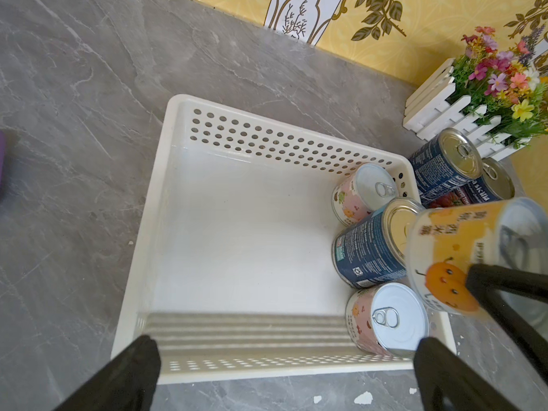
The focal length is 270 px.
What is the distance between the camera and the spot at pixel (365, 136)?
51.7 cm

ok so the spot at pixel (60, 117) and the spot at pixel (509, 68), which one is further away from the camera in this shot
The spot at pixel (509, 68)

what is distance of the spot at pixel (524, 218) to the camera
16.0 cm

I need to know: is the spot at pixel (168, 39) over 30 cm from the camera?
Yes

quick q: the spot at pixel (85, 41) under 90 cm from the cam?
Yes

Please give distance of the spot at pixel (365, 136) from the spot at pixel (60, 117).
47.2 cm

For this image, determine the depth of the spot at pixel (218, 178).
36.9 cm

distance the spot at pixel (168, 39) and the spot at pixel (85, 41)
11.4 cm

